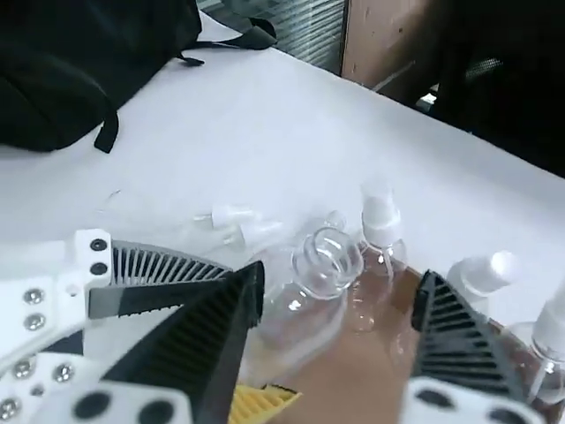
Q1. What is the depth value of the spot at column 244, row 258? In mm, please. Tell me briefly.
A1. About 361 mm from the camera.

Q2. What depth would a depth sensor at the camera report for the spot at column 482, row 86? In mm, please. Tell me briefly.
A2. It's 519 mm away.

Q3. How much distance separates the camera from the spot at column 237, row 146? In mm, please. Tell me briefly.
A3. Roughly 460 mm from the viewpoint.

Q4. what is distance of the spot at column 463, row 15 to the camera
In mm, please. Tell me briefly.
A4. The depth is 488 mm.

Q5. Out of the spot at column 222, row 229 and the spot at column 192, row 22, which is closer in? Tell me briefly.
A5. It's the spot at column 222, row 229.

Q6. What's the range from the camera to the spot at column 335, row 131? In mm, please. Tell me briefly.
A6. Depth: 476 mm.

